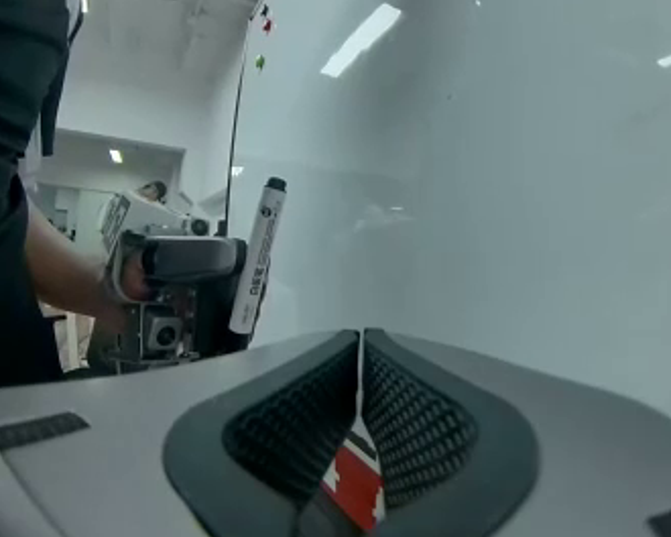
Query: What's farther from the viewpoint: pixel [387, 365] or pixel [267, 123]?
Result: pixel [267, 123]
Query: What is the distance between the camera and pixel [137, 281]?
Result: 21.4 cm
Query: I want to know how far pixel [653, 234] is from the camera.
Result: 7.5 cm
